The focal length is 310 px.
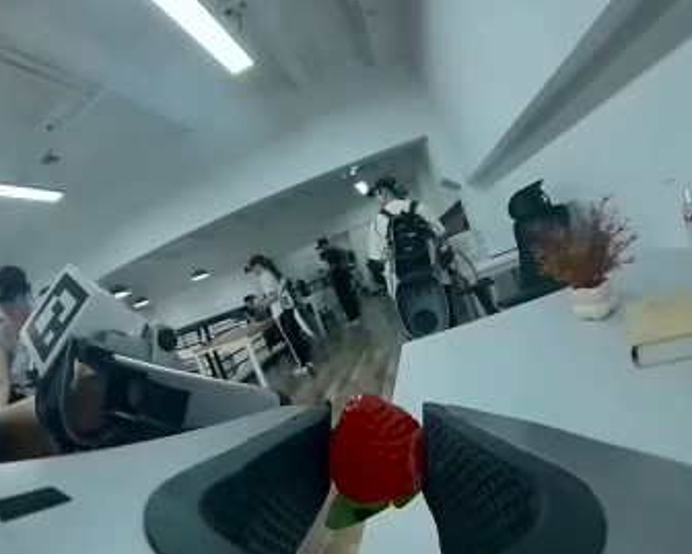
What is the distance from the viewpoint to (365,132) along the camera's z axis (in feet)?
10.221

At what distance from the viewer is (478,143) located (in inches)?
78.66

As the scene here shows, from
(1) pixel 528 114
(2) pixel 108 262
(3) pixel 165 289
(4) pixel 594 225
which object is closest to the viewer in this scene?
(4) pixel 594 225

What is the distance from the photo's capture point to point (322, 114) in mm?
3175

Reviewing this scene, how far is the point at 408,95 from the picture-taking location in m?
2.979

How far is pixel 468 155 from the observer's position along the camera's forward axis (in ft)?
7.815

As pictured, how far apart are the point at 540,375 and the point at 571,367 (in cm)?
5.9

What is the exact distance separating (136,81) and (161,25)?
2.427 ft

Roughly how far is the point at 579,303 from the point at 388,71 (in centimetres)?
331.9

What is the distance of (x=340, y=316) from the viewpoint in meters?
4.729

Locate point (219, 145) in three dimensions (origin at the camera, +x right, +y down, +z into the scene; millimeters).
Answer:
(-1539, -1550, 3446)

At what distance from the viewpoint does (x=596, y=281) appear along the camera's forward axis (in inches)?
23.11

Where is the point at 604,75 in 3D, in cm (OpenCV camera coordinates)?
(88.4, -69.8, 73.8)

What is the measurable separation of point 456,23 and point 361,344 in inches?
143.33

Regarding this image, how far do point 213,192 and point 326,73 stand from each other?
1.910 m

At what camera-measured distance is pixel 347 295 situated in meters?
4.600

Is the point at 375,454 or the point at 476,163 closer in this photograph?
the point at 375,454

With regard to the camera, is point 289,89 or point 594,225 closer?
point 594,225

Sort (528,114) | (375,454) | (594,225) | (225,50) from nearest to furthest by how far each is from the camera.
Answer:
(375,454) < (594,225) < (528,114) < (225,50)

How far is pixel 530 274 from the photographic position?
151.0 centimetres

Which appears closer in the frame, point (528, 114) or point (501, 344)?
point (501, 344)

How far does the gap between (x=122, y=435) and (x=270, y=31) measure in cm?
308.4

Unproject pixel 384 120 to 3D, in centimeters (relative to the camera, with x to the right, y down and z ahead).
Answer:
(38.5, -167.0, 306.3)
